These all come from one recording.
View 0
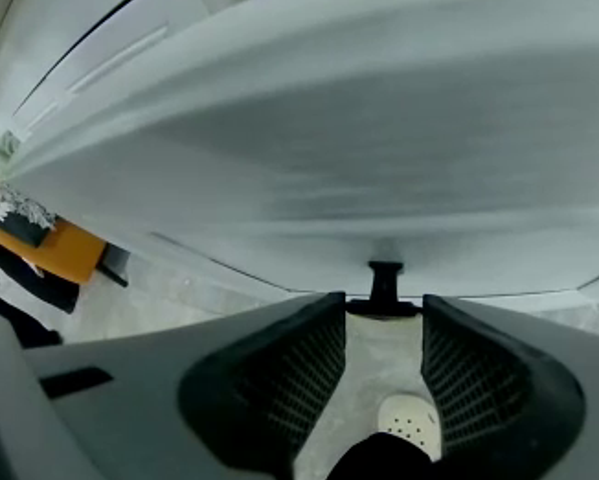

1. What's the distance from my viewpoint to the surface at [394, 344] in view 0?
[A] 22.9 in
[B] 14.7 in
A
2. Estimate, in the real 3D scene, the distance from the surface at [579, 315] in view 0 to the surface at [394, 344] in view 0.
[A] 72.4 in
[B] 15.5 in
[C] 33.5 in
B
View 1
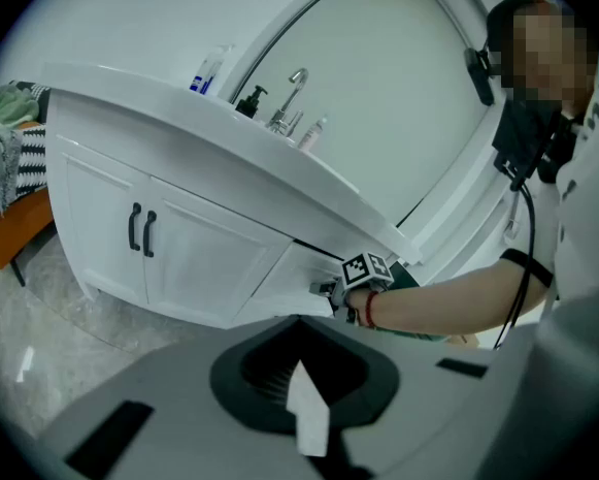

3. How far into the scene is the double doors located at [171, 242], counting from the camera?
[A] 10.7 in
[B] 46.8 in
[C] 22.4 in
A
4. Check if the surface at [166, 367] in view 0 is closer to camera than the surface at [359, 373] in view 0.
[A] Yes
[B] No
A
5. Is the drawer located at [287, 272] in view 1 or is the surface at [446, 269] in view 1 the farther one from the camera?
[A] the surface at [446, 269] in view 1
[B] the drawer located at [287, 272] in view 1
A
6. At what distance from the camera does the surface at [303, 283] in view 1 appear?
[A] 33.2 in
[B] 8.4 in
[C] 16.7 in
C
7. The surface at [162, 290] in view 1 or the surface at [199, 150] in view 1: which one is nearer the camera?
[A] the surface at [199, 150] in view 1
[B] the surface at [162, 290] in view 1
A
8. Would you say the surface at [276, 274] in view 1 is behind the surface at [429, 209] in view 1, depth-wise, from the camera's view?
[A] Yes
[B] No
B
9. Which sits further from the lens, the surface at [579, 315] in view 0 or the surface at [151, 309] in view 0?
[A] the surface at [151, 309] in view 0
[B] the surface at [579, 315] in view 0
A
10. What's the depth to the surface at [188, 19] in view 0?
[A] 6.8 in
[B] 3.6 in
A
